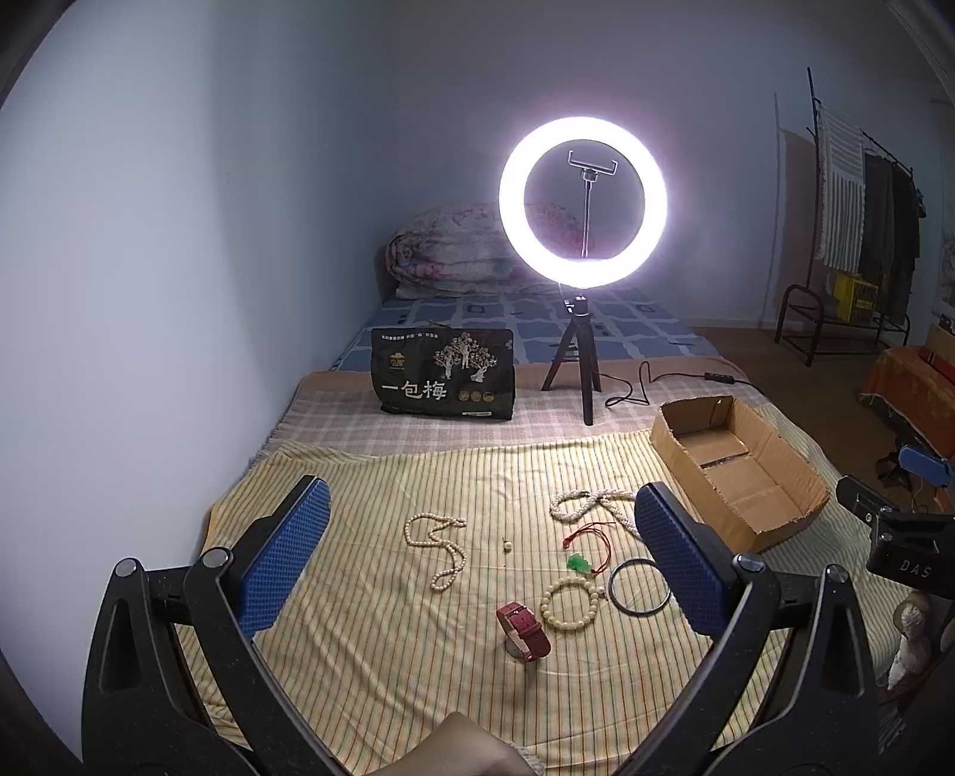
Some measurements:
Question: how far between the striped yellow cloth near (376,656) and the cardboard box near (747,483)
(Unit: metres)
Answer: 0.510

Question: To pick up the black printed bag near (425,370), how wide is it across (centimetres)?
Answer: 14.4

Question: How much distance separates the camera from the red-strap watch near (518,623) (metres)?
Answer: 0.251

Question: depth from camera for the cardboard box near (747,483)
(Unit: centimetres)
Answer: 40.5

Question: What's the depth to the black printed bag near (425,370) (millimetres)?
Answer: 594

